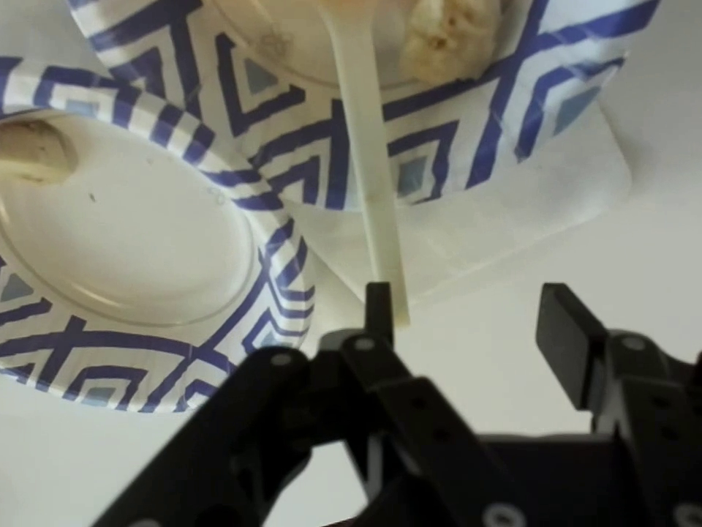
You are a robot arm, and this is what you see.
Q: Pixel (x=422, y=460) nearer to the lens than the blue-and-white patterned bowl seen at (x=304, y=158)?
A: yes
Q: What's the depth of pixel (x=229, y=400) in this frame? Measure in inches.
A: 4.2 inches
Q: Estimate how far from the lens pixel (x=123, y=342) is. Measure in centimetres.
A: 23.4 centimetres
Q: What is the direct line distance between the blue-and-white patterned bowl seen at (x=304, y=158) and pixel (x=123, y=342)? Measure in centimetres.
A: 12.6 centimetres
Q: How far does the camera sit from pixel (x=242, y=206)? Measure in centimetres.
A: 16.3 centimetres
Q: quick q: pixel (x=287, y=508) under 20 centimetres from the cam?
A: no
